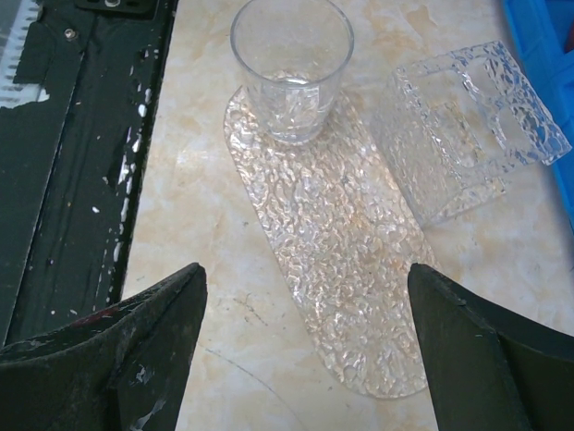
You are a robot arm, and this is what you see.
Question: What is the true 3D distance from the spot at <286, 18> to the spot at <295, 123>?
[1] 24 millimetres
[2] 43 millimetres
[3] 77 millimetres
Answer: [3]

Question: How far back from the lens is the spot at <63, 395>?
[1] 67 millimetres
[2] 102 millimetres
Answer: [1]

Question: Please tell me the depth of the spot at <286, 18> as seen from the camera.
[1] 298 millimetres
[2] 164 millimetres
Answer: [1]

